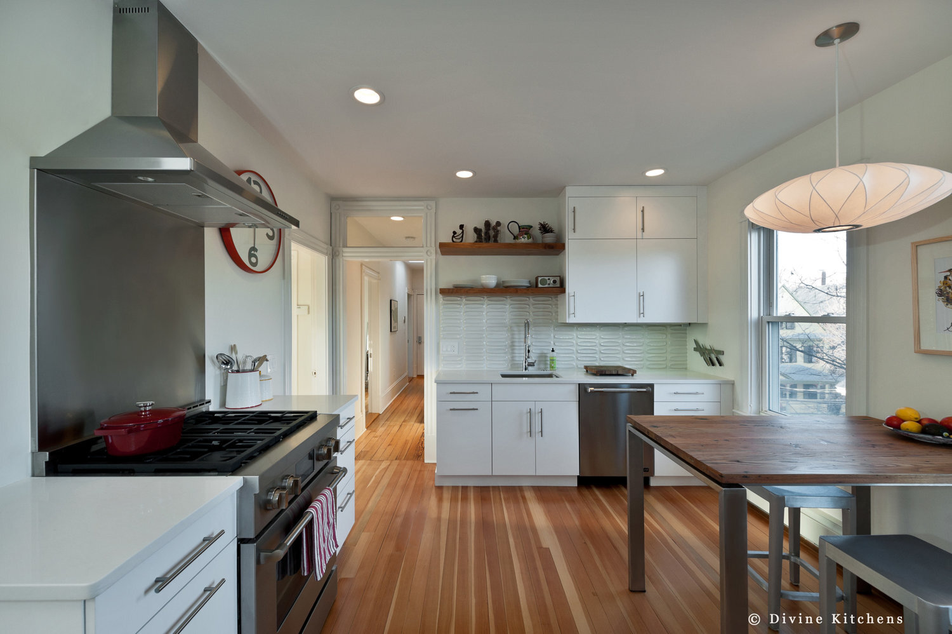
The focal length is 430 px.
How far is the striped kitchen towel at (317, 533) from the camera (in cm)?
155.1
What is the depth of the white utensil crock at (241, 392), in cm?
209.2
